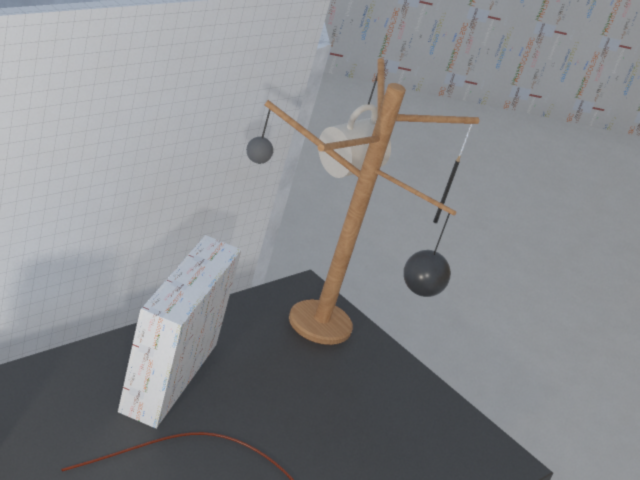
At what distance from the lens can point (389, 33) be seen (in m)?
4.33

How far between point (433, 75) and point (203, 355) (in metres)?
3.02

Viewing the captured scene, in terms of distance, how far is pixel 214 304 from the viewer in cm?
154.2

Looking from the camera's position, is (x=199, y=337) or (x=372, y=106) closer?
(x=199, y=337)

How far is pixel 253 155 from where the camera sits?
1.64 meters

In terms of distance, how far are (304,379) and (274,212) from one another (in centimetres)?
99.4

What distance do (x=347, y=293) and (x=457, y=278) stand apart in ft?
1.31

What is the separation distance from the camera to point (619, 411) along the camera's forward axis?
118.39 inches

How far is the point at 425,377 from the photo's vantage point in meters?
1.73

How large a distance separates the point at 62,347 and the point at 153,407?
187 millimetres

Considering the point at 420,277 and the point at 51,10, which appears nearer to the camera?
the point at 51,10

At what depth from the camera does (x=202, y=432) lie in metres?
1.50

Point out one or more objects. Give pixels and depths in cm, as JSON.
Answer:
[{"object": "box", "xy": [178, 330], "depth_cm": 140.2}]

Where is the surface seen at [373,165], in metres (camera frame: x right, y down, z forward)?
(0.076, -0.106, 1.611)

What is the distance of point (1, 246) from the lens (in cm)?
157.7

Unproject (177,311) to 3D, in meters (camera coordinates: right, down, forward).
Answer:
(-0.179, 0.090, 1.420)

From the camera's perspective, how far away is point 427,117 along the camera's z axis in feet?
5.28

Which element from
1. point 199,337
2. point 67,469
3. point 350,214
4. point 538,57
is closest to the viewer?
point 67,469
